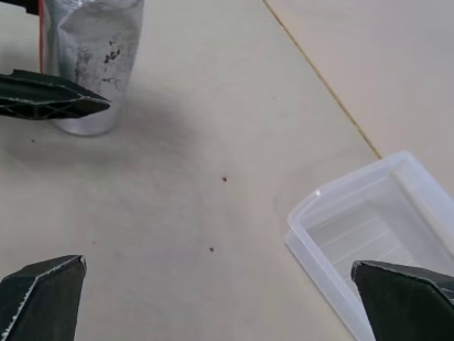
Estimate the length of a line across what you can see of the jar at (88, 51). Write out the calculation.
Real size ≈ 5.1 cm
Edges: (41, 51), (137, 51)
Size in the image = 137 − 41 = 96 px
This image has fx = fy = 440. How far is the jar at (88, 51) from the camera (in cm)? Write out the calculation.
Distance = focal length × real size / size in the image = 440 × 5.1 / 96 = 23.4 cm
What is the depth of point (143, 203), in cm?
25.9
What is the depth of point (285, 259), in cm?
26.5
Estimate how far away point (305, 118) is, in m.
0.340
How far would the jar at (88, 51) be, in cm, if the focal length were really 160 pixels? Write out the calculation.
Distance = focal length × real size / size in the image = 160 × 5.1 / 96 = 8.5 cm
